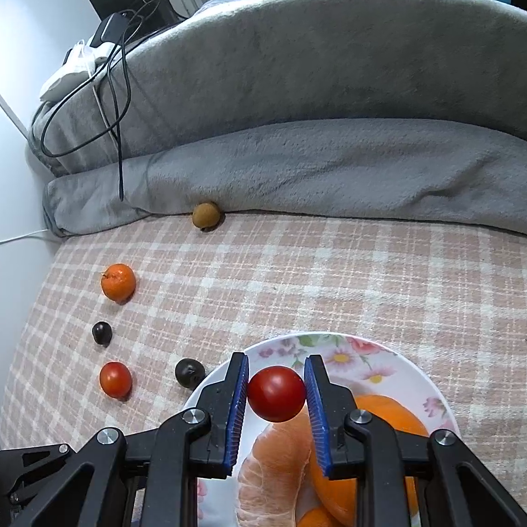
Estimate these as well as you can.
The width across the cherry tomato @ <275, 393> works out to 2.5 centimetres.
